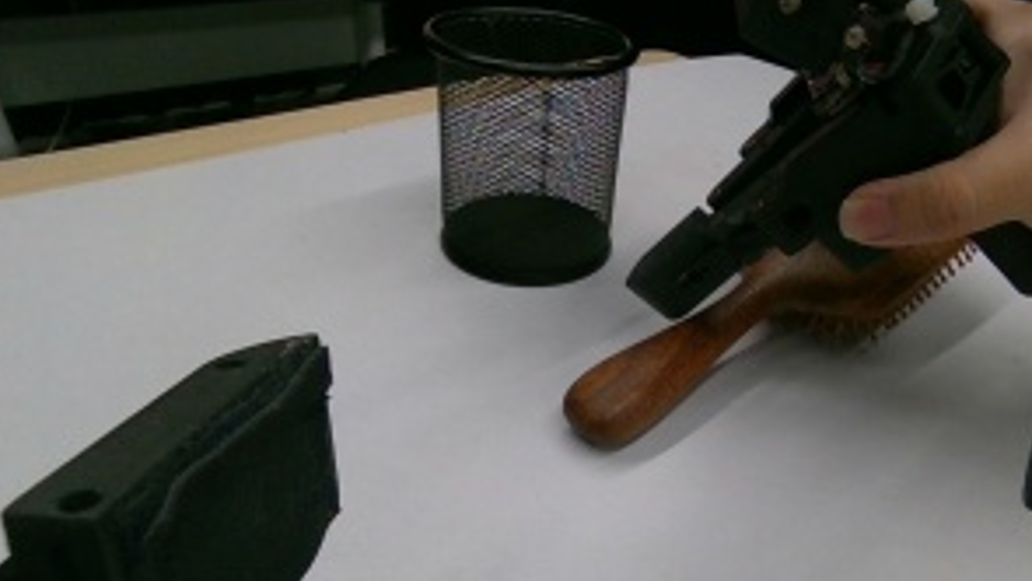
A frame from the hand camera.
Question: If the arm adds an item to the left end of the row formed by the cup and the wooden hairbrush, which one does it go next to, the cup or the wooden hairbrush?
Answer: the cup

Question: Which way should the wrist camera pan, right or left, to push the wooden hairbrush out of the image soonest?
Answer: left

